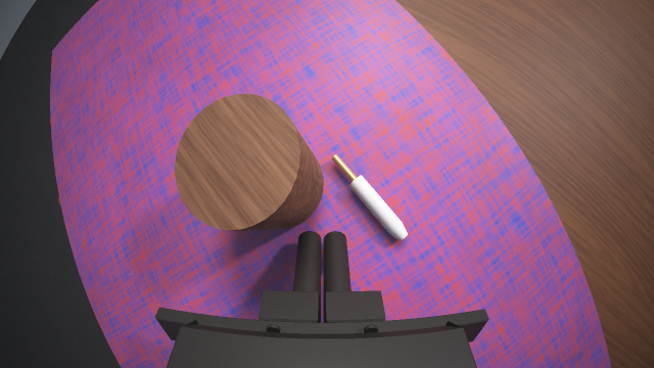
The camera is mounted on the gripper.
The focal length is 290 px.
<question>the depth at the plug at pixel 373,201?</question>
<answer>It's 14.6 cm away.</answer>
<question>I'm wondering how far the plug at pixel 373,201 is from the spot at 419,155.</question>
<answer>approx 3.9 cm</answer>
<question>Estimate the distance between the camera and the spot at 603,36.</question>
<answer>That's 15.0 cm.</answer>
